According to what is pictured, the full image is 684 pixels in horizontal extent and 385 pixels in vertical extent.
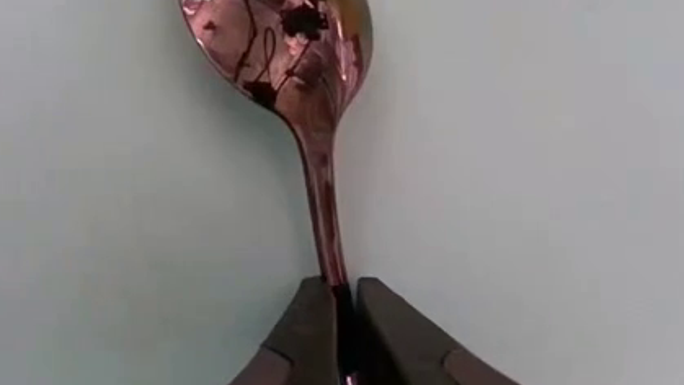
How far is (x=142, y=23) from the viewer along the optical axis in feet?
0.32

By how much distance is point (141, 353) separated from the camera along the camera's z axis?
90 millimetres

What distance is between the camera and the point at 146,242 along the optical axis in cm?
9.2

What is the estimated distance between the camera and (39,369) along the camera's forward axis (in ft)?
0.28

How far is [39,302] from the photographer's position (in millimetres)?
86

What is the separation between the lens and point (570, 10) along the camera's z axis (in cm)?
12.4

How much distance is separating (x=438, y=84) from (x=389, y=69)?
0.036ft

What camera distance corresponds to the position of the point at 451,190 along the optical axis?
0.11m

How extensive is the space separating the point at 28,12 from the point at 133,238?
0.04 meters

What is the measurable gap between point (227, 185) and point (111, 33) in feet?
0.11

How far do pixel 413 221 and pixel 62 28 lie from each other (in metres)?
0.07

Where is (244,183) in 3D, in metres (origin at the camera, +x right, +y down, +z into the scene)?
(-0.019, -0.002, 0.099)

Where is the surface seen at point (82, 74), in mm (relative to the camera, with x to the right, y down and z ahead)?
(-47, -21, 92)

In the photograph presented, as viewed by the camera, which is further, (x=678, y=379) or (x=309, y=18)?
(x=678, y=379)

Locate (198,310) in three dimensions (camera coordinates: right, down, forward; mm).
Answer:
(-26, 22, 94)

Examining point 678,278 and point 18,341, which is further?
point 678,278

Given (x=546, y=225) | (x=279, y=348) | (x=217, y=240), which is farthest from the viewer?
(x=546, y=225)

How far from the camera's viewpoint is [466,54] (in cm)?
11.5

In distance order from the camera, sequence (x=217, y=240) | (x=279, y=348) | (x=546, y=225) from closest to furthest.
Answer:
(x=279, y=348) → (x=217, y=240) → (x=546, y=225)

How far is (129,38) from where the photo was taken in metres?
0.10

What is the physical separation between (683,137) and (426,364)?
3.72 inches

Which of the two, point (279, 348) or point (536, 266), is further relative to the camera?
point (536, 266)

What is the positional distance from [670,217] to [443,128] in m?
0.06
